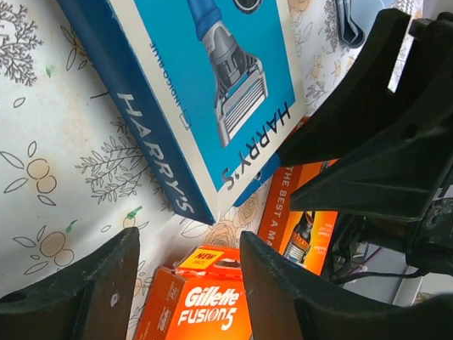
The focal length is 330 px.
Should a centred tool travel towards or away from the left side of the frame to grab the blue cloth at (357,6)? away from
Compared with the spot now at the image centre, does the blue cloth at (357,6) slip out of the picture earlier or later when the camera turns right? later
